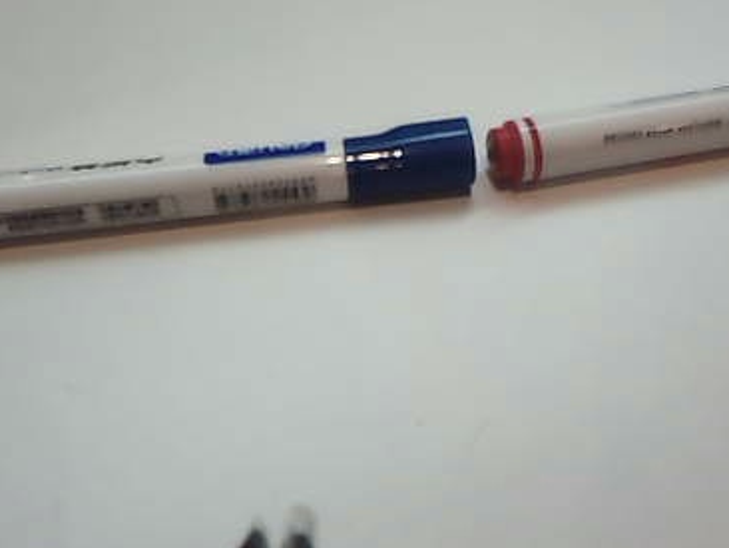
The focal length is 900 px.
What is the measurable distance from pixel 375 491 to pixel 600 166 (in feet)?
0.313

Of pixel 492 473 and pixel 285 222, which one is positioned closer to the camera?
pixel 492 473

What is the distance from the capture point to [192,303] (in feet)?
0.659

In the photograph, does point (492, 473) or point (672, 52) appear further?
point (672, 52)

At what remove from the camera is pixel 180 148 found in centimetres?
22.9

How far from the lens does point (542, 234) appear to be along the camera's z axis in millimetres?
209

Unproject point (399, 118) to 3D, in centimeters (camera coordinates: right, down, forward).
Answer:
(0.9, -4.1, 23.3)

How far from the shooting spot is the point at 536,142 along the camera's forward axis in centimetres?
20.9

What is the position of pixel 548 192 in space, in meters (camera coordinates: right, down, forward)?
(0.044, -0.020, 0.216)

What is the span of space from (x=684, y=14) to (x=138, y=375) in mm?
180

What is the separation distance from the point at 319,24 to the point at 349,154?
0.065 m

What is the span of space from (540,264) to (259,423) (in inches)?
2.83

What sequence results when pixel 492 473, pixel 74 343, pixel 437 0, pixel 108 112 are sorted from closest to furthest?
pixel 492 473
pixel 74 343
pixel 108 112
pixel 437 0

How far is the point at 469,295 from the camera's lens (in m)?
0.200

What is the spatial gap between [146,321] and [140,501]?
1.59 inches

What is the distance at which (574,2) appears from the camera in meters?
0.260

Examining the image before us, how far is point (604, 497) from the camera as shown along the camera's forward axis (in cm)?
17.2

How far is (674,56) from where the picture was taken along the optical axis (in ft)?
0.800

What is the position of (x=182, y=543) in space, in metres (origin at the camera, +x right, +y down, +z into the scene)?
(-0.033, 0.049, 0.170)

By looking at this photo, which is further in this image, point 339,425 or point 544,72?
point 544,72

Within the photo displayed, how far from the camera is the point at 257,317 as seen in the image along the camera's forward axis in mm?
198

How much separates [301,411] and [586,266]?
7.2cm

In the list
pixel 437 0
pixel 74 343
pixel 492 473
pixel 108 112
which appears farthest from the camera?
pixel 437 0
